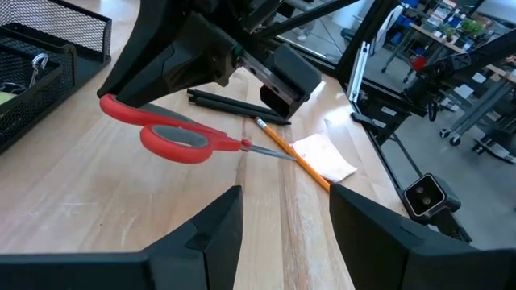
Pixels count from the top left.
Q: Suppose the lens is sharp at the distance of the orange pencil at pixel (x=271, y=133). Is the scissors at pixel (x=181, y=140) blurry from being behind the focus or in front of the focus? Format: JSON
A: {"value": "in front of the focus"}
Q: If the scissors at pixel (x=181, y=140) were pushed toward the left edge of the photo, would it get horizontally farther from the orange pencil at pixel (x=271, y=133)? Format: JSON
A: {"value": "yes"}
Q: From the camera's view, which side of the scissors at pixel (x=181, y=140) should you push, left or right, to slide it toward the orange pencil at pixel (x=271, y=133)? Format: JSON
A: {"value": "left"}
